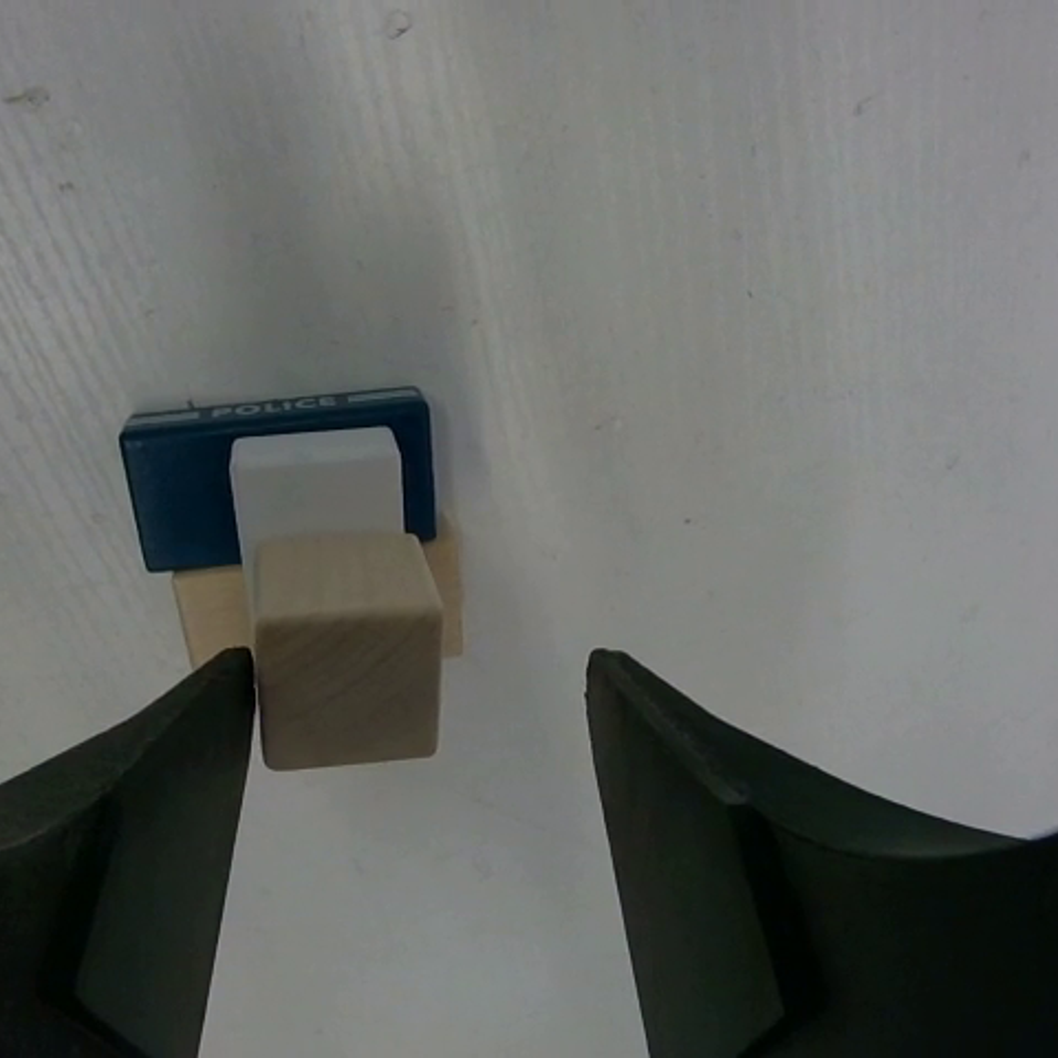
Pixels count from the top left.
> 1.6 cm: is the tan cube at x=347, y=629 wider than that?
yes
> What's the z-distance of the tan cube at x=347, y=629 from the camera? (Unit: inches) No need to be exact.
Roughly 5 in.
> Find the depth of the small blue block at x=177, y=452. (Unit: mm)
About 162 mm from the camera.
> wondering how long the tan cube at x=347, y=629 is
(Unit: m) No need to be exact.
0.04 m or so.
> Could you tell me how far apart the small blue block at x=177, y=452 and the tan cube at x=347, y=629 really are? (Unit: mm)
My estimate is 56 mm.
